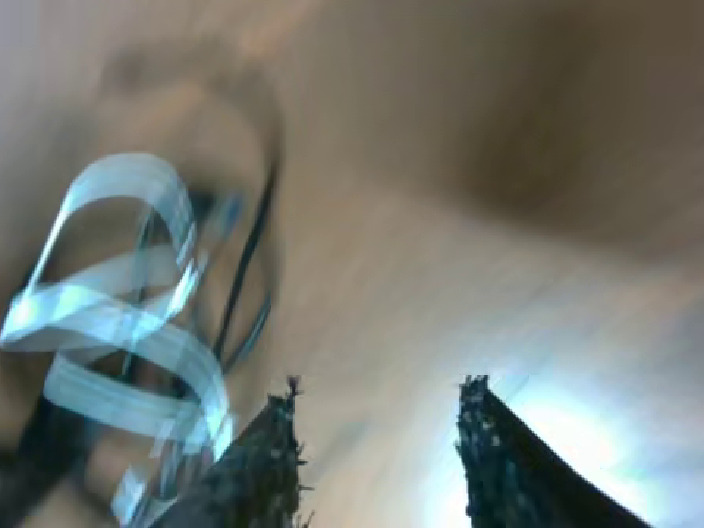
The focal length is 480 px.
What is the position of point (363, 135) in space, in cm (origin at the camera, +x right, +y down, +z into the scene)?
(0.5, -5.7, 20.9)

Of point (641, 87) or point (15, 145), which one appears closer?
point (641, 87)

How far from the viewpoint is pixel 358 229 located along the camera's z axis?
21.2cm

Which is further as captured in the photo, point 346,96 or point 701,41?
point 346,96

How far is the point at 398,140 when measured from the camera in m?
0.20

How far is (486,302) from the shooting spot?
0.619 feet

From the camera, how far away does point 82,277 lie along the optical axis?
0.30 metres

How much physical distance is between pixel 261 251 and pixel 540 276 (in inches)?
5.12

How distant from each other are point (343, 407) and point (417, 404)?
3.6 centimetres

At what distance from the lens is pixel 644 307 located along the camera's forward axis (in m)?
0.16

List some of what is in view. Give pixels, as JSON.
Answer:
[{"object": "white cable", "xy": [116, 323]}]

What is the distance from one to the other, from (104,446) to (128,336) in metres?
0.07

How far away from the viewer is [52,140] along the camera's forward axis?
306mm

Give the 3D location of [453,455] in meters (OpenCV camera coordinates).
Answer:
(0.016, 0.031, 0.076)

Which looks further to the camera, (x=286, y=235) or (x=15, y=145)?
(x=15, y=145)

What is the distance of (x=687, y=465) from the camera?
16.1 cm

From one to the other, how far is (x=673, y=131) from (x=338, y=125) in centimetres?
13.0

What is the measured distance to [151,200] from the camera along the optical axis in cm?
26.9
